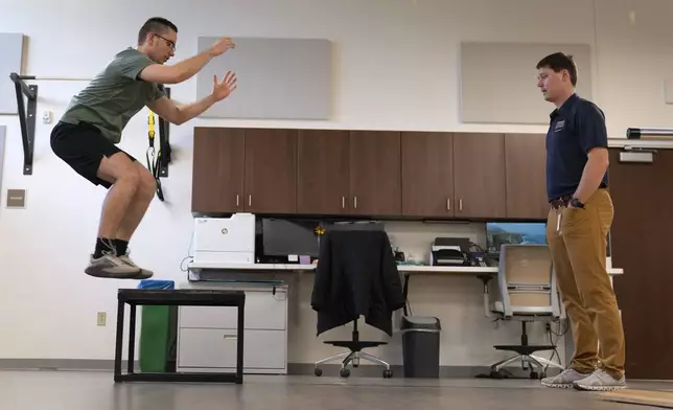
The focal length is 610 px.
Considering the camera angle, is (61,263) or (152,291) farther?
(61,263)

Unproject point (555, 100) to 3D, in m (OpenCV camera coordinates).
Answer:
(1.25, -0.59, 3.46)

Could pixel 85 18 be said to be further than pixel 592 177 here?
Yes

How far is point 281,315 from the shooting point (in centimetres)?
526

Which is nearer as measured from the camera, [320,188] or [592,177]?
[592,177]

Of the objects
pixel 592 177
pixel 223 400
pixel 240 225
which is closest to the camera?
pixel 223 400

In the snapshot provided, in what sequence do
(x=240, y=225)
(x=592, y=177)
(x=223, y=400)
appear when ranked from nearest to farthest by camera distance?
(x=223, y=400) < (x=592, y=177) < (x=240, y=225)

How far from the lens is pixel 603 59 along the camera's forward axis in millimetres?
6285

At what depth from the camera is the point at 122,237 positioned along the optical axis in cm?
306

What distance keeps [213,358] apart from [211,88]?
2.60m

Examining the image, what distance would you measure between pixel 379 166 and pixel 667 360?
3.34 m

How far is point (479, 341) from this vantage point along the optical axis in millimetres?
5902

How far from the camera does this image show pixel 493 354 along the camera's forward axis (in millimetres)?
5887

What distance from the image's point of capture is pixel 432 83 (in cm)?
620

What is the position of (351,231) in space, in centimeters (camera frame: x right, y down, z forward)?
(13, 22, 506)

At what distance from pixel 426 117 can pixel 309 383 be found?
138 inches

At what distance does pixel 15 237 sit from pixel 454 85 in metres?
4.56

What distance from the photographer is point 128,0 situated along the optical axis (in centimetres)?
618

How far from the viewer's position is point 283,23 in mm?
6207

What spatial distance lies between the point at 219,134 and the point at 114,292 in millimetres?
1820

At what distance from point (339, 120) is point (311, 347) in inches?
88.3

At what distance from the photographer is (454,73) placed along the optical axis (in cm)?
622

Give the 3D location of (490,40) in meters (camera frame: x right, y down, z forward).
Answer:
(1.58, -1.69, 6.25)
